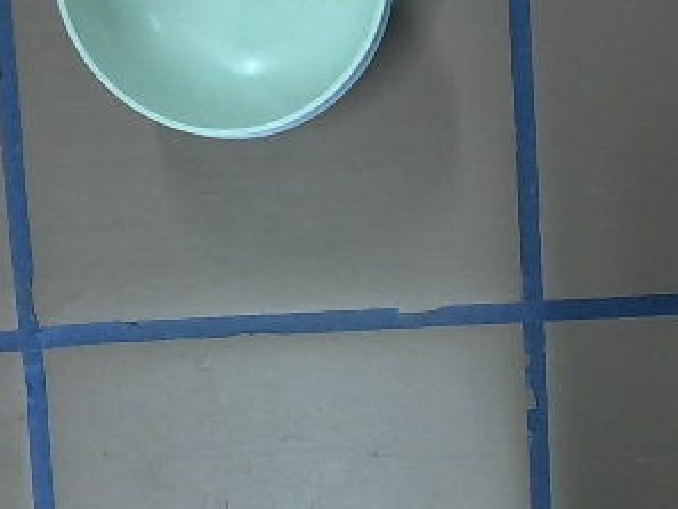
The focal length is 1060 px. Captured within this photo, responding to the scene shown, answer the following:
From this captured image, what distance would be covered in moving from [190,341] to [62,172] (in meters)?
0.10

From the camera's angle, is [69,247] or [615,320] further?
[69,247]

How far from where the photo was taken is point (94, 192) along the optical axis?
0.53 metres

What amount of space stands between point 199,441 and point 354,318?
0.317 ft

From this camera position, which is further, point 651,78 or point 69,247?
point 69,247

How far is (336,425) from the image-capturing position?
0.51 meters

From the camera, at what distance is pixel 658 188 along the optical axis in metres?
0.49

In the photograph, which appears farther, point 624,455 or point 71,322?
point 71,322

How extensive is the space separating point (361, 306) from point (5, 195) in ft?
0.58

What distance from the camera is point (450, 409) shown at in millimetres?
502

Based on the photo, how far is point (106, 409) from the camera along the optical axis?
0.53 m

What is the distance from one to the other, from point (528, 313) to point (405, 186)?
84 millimetres

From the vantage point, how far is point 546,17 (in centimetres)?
49.5

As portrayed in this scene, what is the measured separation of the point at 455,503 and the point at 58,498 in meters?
0.19

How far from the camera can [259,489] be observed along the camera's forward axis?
516 millimetres

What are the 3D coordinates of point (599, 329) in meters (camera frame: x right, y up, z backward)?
(0.123, -0.035, -0.492)

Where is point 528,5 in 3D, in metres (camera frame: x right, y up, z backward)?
(0.088, 0.116, -0.496)

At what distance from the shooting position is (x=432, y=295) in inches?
19.82

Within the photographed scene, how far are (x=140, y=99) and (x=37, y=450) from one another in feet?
0.60

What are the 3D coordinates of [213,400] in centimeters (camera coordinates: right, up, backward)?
(-6.0, -7.1, -51.9)

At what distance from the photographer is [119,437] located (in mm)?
525
